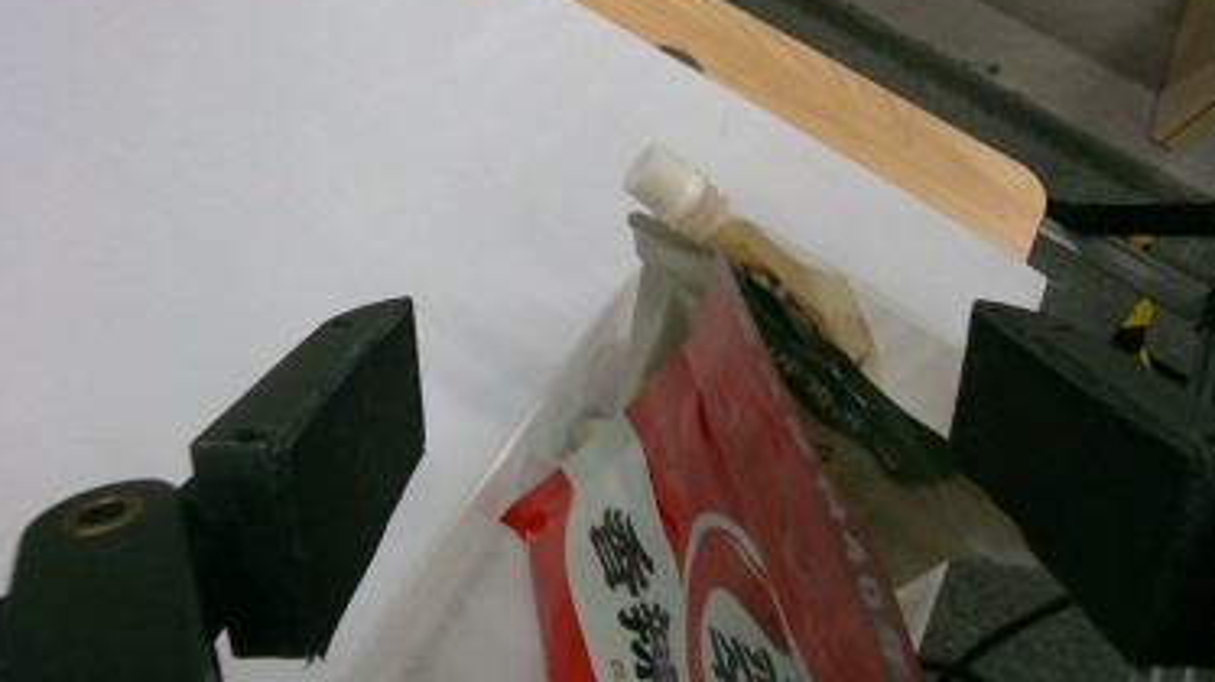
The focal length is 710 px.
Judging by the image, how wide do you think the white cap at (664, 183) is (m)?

Around 0.017 m across.

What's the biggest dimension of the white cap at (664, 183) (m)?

Looks like 0.029 m.

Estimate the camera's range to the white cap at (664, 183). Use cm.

The depth is 19.5 cm.

